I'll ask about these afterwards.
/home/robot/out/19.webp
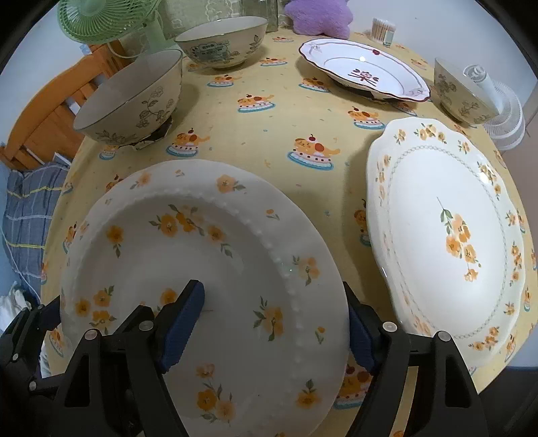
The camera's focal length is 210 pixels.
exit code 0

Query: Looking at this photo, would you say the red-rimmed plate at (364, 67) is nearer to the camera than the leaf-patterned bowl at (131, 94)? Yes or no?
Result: No.
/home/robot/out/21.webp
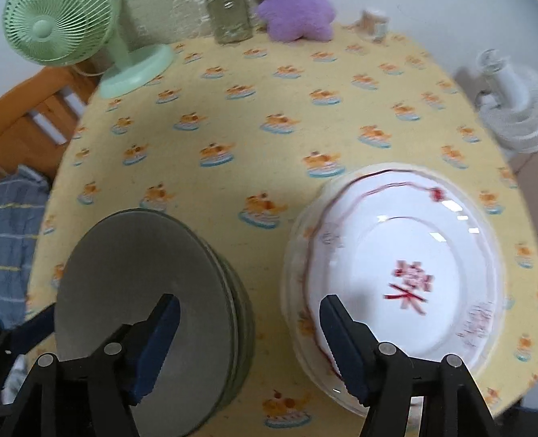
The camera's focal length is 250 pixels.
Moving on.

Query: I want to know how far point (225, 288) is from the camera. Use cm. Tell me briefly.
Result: Estimated at 9.7 centimeters.
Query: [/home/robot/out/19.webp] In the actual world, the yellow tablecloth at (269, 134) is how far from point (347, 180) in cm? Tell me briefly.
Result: Straight line: 7.9 centimeters.
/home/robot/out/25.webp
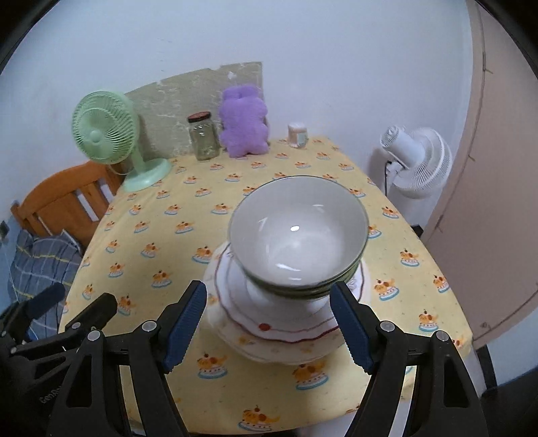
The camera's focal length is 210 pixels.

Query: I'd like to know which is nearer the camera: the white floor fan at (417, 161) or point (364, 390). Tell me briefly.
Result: The closer one is point (364, 390).
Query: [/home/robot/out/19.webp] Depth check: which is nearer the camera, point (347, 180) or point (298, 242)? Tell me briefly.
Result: It looks like point (298, 242) is nearer.
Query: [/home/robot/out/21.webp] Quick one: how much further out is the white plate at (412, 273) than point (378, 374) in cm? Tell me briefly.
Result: Around 11.1 centimeters, I think.
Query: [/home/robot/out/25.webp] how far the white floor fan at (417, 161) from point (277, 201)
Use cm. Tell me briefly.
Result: Just about 64.3 centimeters.
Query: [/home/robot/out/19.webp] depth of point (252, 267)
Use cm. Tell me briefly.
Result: Looks like 11.2 centimeters.
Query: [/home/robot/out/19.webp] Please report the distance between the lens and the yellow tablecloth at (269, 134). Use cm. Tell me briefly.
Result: 16.9 centimeters.
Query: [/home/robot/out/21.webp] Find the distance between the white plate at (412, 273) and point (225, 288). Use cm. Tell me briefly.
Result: It's about 15.6 centimeters.
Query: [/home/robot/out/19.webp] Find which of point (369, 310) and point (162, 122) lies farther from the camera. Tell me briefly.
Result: Looks like point (162, 122).
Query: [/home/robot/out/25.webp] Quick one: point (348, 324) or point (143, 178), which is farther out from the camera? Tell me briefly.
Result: Point (143, 178) is more distant.
